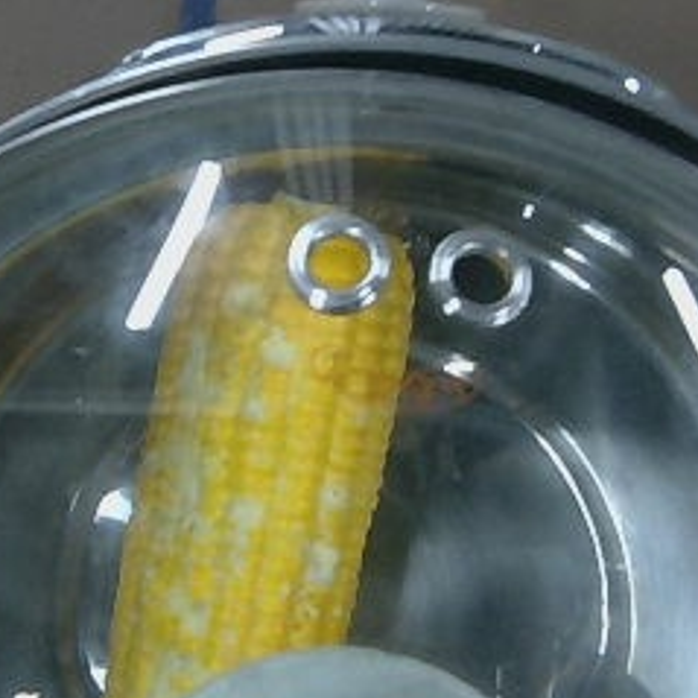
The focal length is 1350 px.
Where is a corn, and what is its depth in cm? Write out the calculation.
Pixel: (275, 392)
Edge pixels: (138, 488), (367, 535)
Apparent size = sqrt((367 - 138)^2 + (535 - 488)^2) = 234 px
True size ≈ 4.7 cm
Distance from the camera = focal length * true size / apparent size = 1350 * 4.7 / 234 = 27.1 cm
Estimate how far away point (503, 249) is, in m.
0.26
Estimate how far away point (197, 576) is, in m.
0.26
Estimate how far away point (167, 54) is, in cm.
22.5
